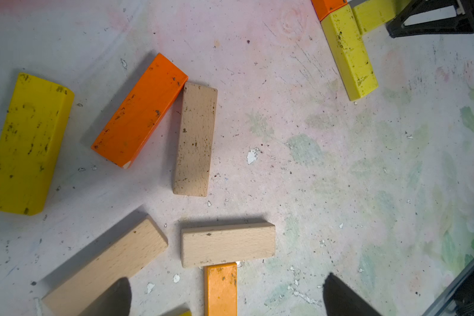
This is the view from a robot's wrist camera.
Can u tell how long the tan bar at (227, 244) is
about 88 millimeters
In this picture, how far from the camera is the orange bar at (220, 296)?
about 183 millimeters
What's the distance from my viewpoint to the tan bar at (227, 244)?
about 182 millimeters
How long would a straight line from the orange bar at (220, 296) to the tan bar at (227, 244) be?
about 45 millimeters
